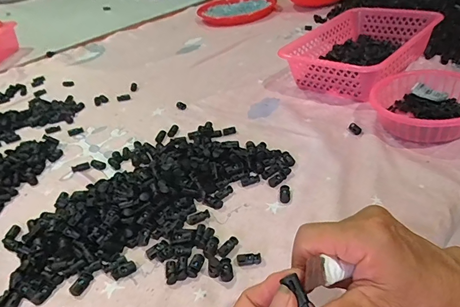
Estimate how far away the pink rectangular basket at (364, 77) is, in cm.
75.6
